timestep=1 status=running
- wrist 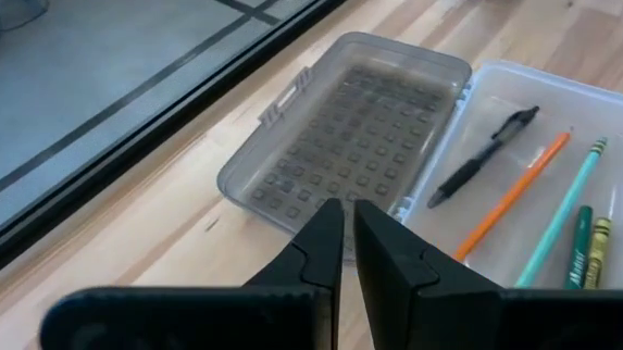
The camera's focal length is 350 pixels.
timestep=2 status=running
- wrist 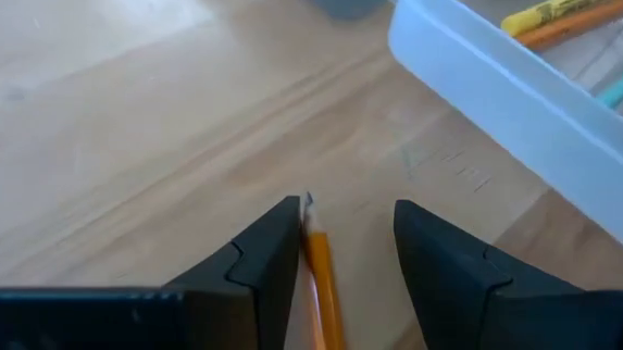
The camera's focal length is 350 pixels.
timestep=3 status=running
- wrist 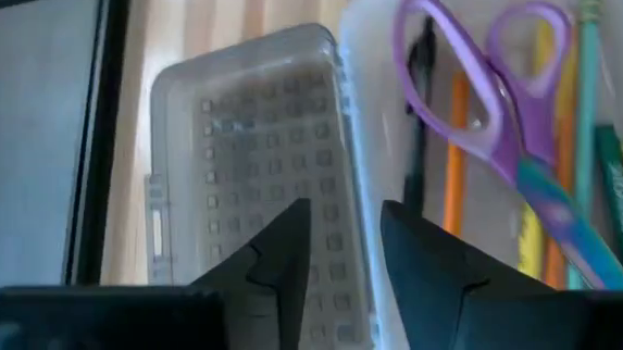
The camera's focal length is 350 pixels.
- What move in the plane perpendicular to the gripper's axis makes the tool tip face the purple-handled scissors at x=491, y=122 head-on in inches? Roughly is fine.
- Move 3 inches right and 1 inch up to align with the purple-handled scissors at x=491, y=122.
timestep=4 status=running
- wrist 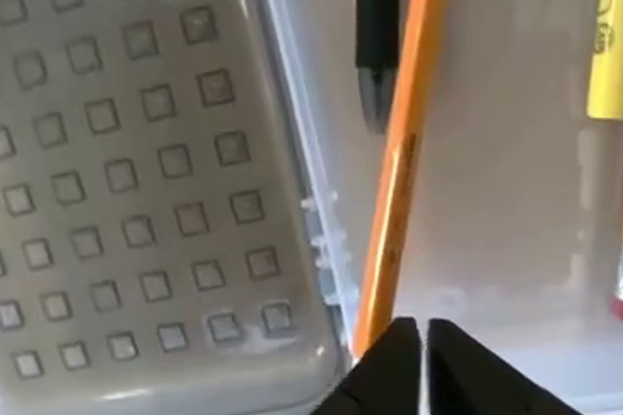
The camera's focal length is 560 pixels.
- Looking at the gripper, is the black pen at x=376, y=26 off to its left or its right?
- left
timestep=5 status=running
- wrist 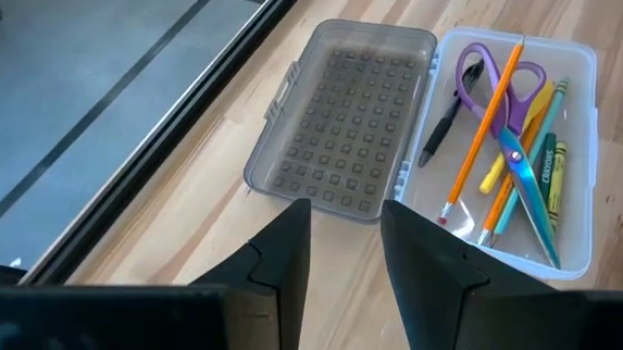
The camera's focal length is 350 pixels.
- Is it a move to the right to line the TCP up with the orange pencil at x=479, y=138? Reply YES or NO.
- YES
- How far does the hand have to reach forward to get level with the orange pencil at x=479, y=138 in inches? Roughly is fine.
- Approx. 8 inches.
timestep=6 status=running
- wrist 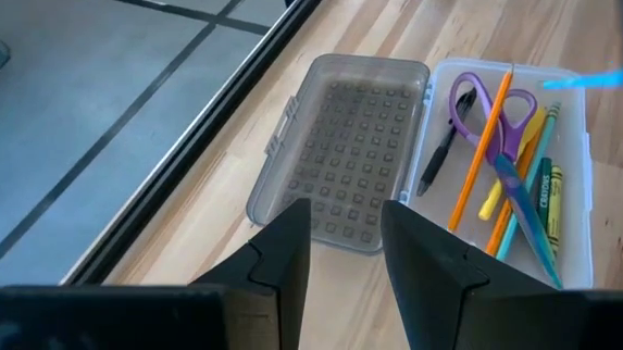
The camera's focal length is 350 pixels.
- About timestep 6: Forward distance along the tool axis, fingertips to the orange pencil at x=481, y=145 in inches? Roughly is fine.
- The orange pencil at x=481, y=145 is 8 inches ahead.
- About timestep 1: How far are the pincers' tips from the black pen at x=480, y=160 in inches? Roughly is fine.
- It's 8 inches.
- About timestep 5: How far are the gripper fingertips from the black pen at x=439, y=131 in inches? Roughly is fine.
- Close to 9 inches.
